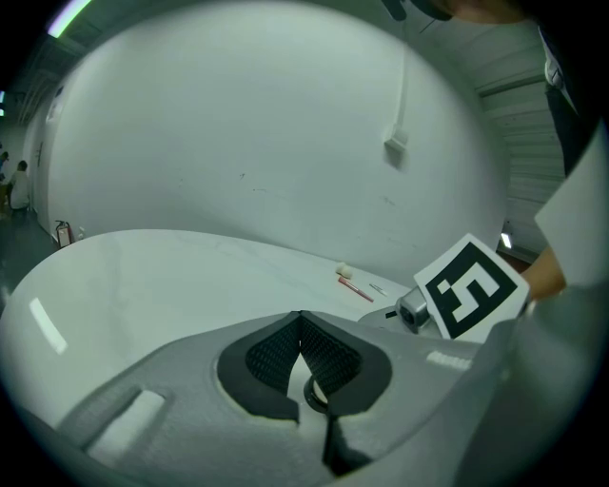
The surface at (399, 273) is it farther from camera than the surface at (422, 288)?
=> Yes.
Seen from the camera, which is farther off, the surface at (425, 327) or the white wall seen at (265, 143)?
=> white wall seen at (265, 143)
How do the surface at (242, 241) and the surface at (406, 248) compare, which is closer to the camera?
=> surface at (242, 241)
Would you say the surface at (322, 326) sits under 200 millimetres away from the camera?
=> Yes.
